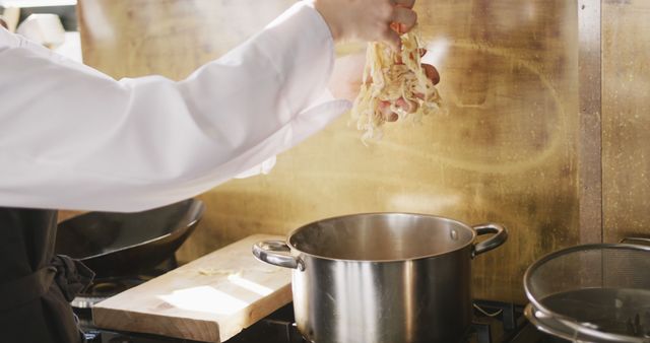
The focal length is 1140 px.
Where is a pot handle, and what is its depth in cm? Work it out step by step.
Pixel: (274, 258)
Edges: (253, 245), (304, 266)
Span in pixels = √((304 - 253)² + (266 - 245)²) = 55 px
True span ≈ 7.2 cm
Distance = focal length · true span / span in pixels = 1140 · 7.2 / 55 = 149.2 cm
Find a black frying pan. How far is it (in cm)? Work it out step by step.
Pixel: (128, 237)
Edges: (55, 252), (197, 223)
Span in pixels = √((197 - 55)² + (252 - 223)²) = 145 px
True span ≈ 24.5 cm
Distance = focal length · true span / span in pixels = 1140 · 24.5 / 145 = 192.6 cm
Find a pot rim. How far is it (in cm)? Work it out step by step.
Pixel: (383, 261)
Edges: (285, 241), (476, 234)
Span in pixels = √((476 - 285)² + (241 - 234)²) = 191 px
True span ≈ 24.2 cm
Distance = focal length · true span / span in pixels = 1140 · 24.2 / 191 = 144.4 cm
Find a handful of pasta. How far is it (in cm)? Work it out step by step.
Pixel: (394, 86)
Edges: (363, 141), (419, 41)
Span in pixels = √((419 - 363)² + (141 - 41)²) = 115 px
True span ≈ 14.9 cm
Distance = focal length · true span / span in pixels = 1140 · 14.9 / 115 = 147.7 cm
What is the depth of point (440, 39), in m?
1.660
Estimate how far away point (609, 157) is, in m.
1.483
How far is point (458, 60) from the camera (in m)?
1.652
